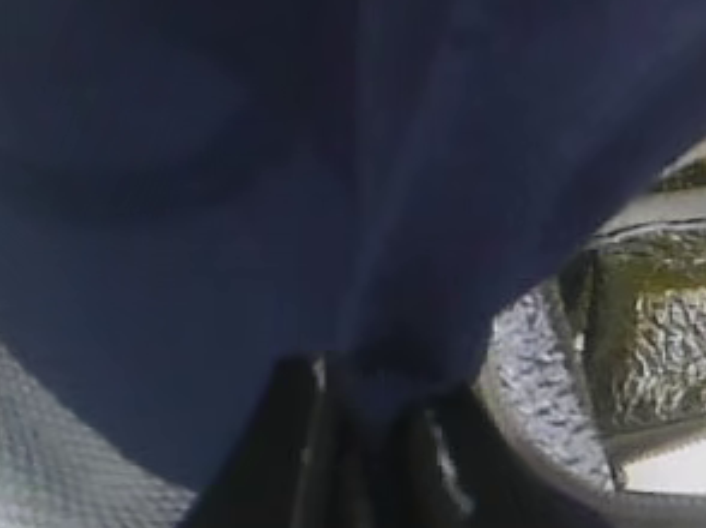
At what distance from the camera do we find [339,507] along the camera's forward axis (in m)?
0.098

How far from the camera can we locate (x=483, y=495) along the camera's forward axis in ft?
0.301

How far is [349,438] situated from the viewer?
0.104 meters

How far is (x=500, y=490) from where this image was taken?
0.304ft

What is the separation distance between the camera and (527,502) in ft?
0.299

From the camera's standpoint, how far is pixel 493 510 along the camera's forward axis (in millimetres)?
90
